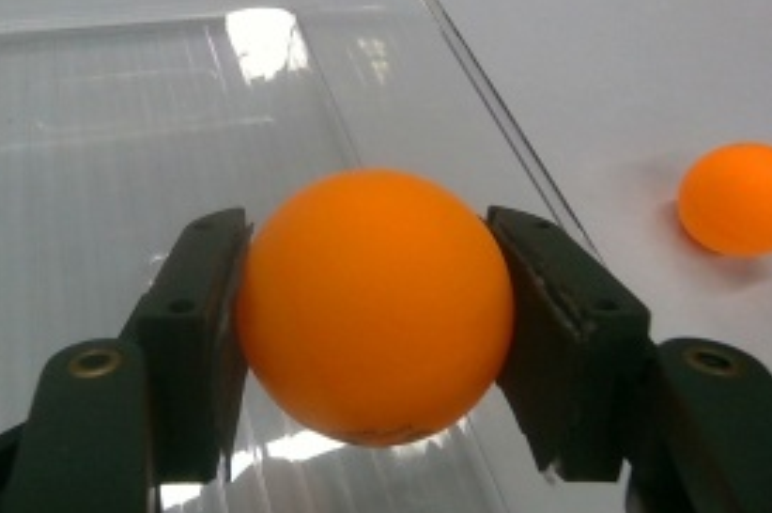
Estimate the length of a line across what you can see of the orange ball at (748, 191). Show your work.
Physical size ≈ 3.7 cm
Edges: (748, 145), (748, 255)
Size in pixels = 255 − 145 = 110 px
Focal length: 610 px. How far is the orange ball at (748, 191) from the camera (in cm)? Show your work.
Depth = focal length × physical size / size in pixels = 610 × 3.7 / 110 = 20.5 cm
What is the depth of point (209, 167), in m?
0.219
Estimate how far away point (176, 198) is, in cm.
21.0
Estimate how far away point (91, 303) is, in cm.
18.5
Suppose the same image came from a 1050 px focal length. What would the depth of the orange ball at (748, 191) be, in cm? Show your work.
Depth = focal length × physical size / size in pixels = 1050 × 3.7 / 110 = 35.3 cm
